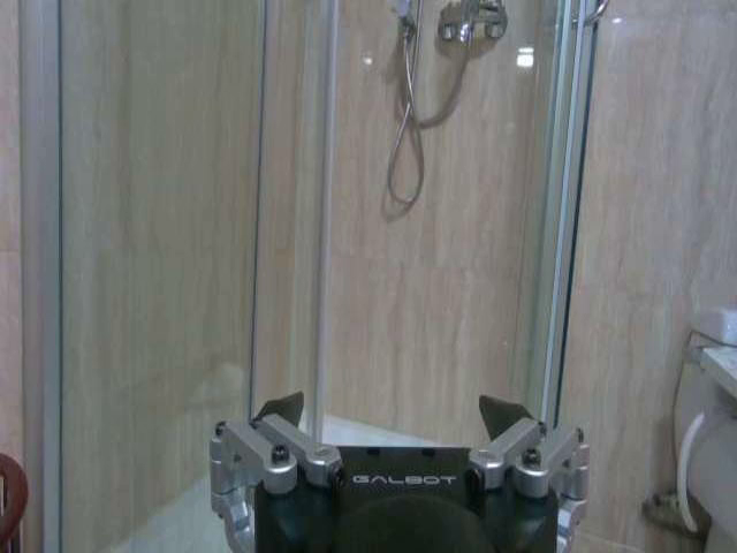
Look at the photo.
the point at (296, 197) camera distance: 135 centimetres.
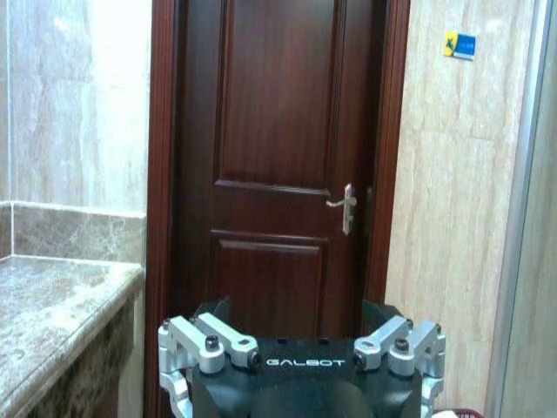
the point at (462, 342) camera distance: 108 centimetres.
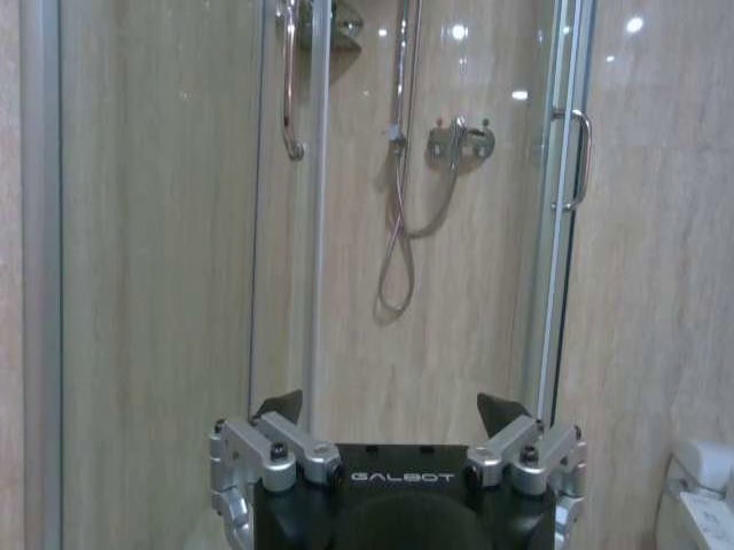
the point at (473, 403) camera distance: 122 centimetres.
